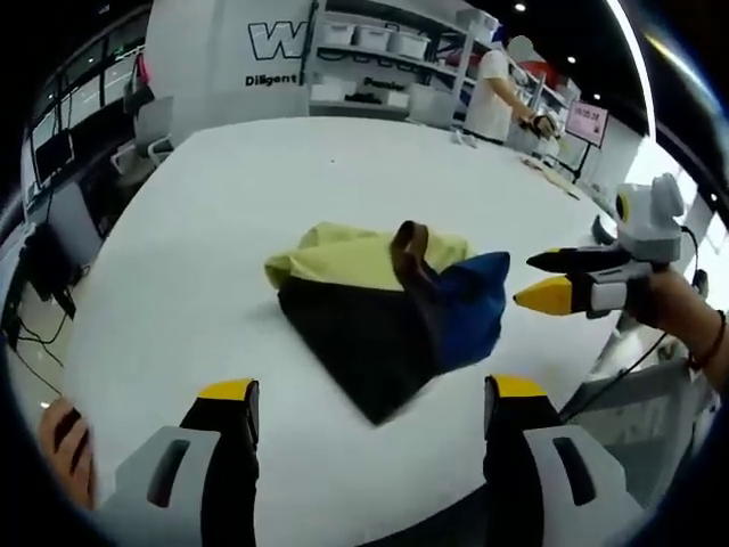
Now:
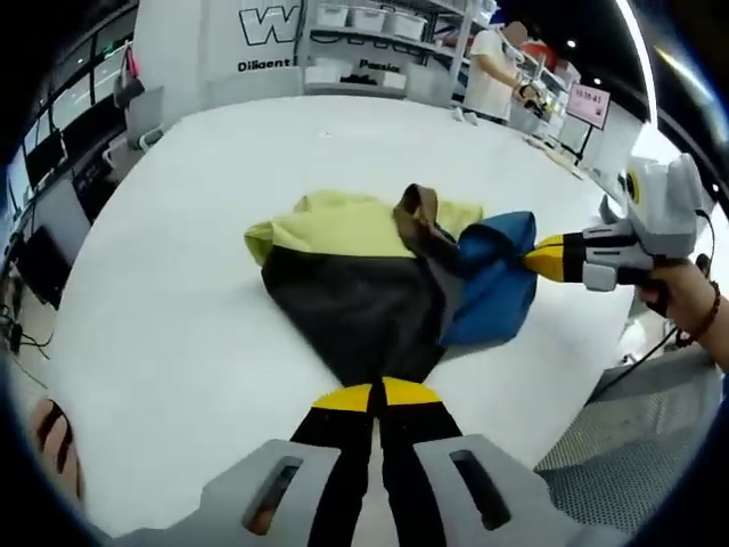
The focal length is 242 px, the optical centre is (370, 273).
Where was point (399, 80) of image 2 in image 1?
[402, 99]
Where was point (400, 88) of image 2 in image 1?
[403, 107]
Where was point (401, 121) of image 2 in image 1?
[402, 146]
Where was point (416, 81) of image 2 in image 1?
[419, 100]
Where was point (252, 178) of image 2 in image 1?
[263, 204]
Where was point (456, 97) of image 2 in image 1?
[457, 116]
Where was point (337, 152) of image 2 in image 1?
[342, 180]
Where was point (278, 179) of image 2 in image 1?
[287, 207]
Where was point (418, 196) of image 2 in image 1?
[411, 233]
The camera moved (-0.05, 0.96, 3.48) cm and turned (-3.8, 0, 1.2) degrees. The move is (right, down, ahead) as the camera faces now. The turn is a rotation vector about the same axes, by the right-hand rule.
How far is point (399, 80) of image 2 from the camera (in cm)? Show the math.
Same point in image 1: (402, 99)
Lens distortion: too large to triangulate
Depth by eye: about 177.2 cm
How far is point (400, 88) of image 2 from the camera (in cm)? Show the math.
Same point in image 1: (403, 107)
Lens distortion: too large to triangulate
Depth by eye: about 182.7 cm
